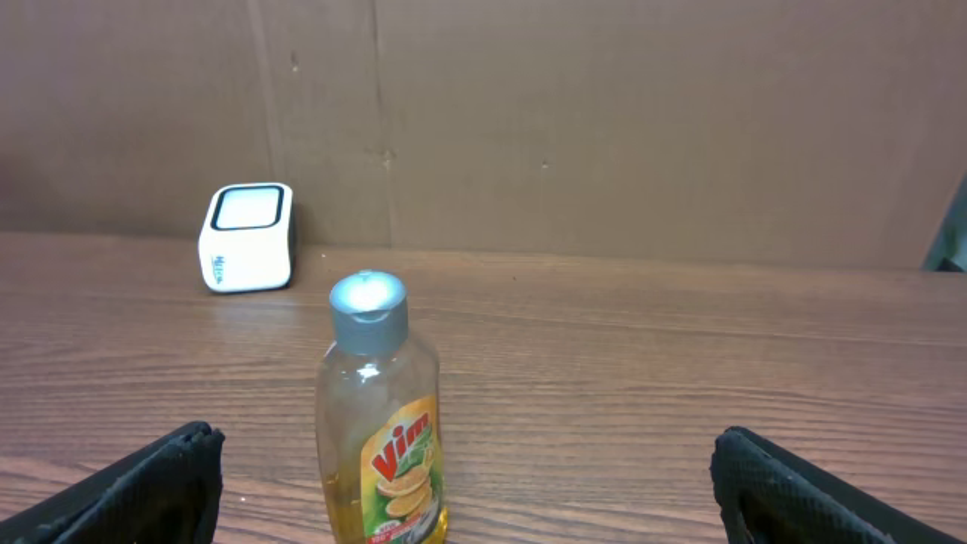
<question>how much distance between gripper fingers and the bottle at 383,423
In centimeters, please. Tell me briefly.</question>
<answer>About 12.3 cm.</answer>
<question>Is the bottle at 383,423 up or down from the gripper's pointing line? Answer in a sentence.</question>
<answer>Go down.</answer>
